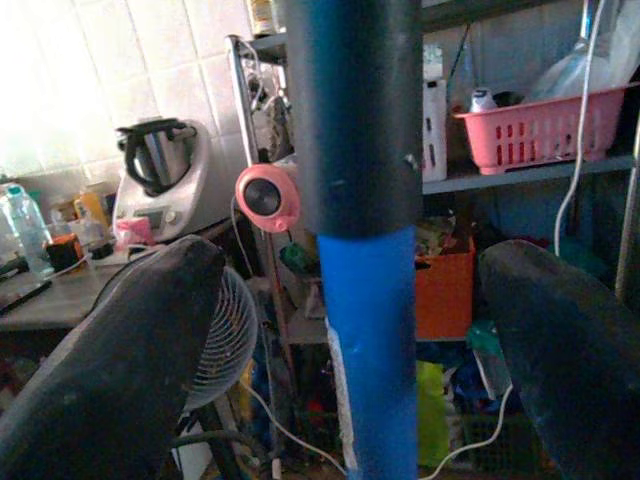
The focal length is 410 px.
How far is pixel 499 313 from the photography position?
0.087m

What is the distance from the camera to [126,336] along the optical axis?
6.3 centimetres

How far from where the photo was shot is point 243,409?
1140mm

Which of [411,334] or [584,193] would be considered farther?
[584,193]

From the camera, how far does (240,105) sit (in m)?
0.874

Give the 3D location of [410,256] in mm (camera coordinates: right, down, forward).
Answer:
(18, 4, 85)

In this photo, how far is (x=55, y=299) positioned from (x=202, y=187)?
0.461 meters

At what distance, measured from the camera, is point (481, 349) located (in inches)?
33.45

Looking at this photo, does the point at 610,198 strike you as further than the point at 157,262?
Yes

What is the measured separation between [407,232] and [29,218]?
4.189 feet

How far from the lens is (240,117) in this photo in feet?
2.876

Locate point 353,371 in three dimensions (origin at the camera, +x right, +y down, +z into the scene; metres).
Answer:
(0.007, 0.030, 0.089)

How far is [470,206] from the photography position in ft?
3.139

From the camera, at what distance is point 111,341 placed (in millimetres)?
62

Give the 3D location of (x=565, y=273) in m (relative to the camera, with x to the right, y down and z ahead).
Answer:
(0.048, 0.008, 0.080)

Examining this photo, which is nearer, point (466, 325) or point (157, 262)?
point (157, 262)

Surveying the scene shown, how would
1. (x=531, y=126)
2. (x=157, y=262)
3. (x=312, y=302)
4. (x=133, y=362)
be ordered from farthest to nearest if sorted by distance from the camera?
(x=312, y=302)
(x=531, y=126)
(x=157, y=262)
(x=133, y=362)

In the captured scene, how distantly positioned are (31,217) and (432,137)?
1054mm

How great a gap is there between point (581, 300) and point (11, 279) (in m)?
1.365

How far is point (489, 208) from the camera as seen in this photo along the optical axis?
110.8 centimetres

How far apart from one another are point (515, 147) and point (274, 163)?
1.689 ft

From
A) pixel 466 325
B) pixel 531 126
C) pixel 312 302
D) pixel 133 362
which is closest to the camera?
pixel 133 362

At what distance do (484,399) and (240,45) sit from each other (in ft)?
3.153
